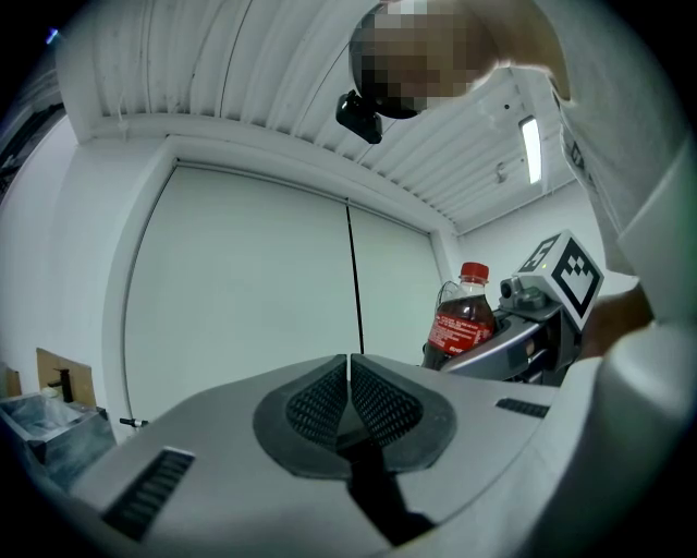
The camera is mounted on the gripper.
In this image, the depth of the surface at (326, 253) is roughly 1.335 meters.
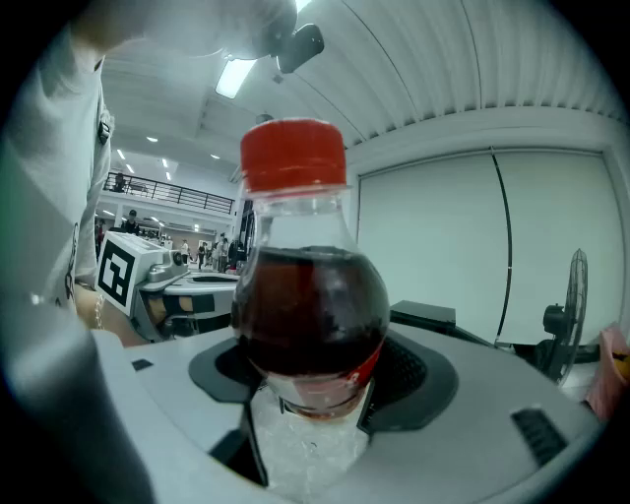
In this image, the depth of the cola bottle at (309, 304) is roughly 0.062 meters.
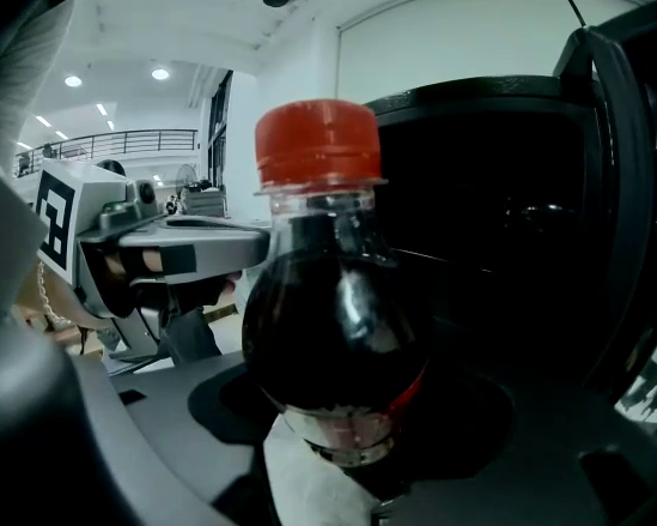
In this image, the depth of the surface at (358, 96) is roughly 0.954 meters.
